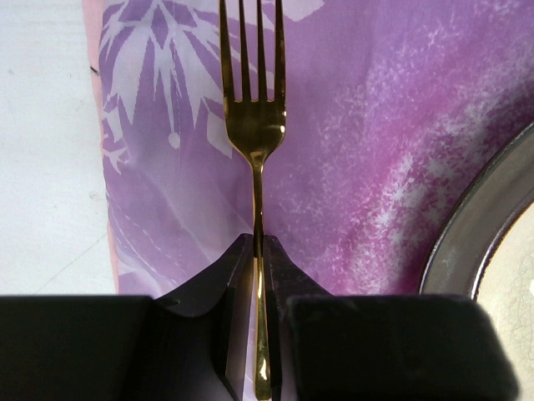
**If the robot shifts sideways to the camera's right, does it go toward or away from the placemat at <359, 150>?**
toward

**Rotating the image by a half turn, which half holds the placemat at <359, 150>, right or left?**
left

